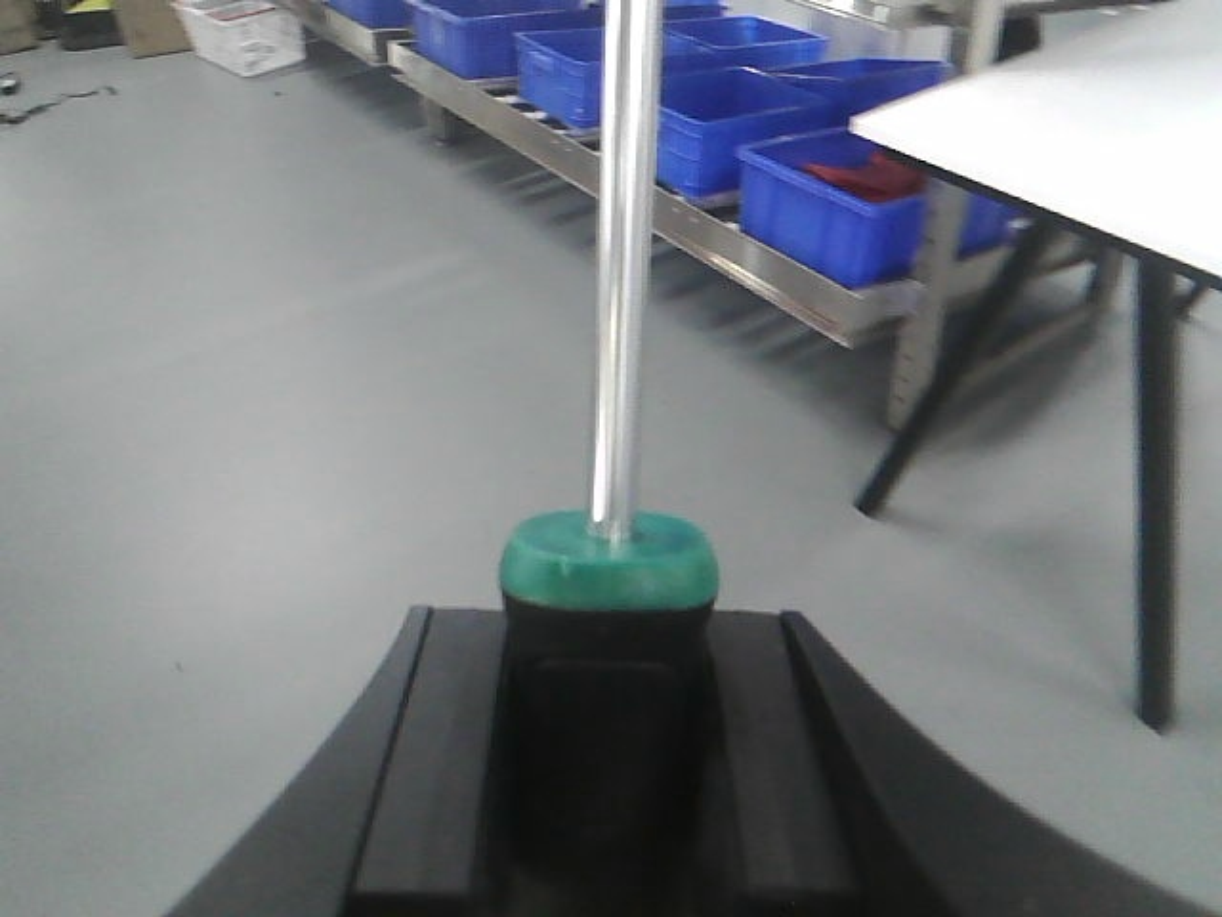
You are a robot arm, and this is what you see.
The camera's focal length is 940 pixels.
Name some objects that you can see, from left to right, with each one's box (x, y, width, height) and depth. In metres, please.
1. blue plastic bin: [517, 29, 201, 99], 2.264 m
2. blue plastic bin: [657, 69, 177, 130], 2.261 m
3. blue plastic bin: [666, 15, 163, 56], 2.842 m
4. blue plastic bin: [739, 128, 273, 159], 1.613 m
5. white table: [852, 0, 370, 728], 1.239 m

